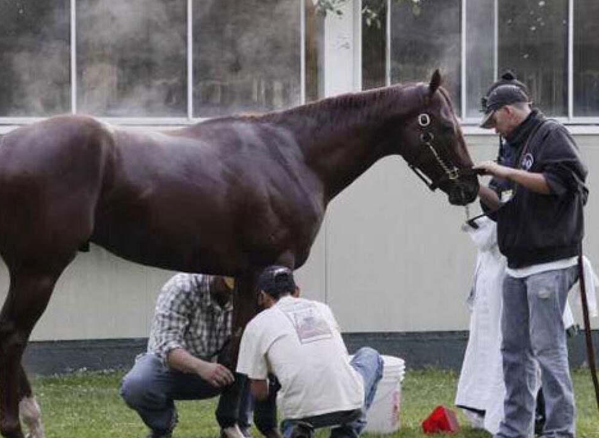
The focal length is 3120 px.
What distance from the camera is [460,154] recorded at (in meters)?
17.8

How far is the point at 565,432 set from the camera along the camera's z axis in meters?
17.3

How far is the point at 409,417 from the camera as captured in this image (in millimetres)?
21142

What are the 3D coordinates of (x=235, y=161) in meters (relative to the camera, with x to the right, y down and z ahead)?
(-0.36, -0.32, 17.27)

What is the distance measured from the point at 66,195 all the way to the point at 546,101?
481 inches

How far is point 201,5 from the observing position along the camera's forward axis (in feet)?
87.8

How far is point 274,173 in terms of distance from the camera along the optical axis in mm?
17395

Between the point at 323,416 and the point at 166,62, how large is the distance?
1100 cm

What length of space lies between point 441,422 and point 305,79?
8.13 meters

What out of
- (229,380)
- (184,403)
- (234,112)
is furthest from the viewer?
(234,112)

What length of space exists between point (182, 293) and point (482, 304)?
219cm

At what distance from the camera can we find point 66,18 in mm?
26233

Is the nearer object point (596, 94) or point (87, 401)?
point (87, 401)

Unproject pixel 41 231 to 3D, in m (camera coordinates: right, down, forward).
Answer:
(-1.33, 0.07, 16.12)

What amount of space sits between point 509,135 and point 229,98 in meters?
9.29

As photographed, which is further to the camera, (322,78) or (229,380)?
(322,78)

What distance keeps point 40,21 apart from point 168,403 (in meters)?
8.47

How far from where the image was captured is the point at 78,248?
54.0ft

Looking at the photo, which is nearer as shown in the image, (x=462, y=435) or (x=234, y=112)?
(x=462, y=435)

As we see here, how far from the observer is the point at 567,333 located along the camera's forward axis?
747 inches

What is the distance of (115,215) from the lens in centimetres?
1661

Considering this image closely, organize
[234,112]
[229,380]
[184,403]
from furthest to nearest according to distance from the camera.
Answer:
[234,112] > [184,403] > [229,380]

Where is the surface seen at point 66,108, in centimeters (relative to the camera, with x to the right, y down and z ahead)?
(-196, -93, 2624)
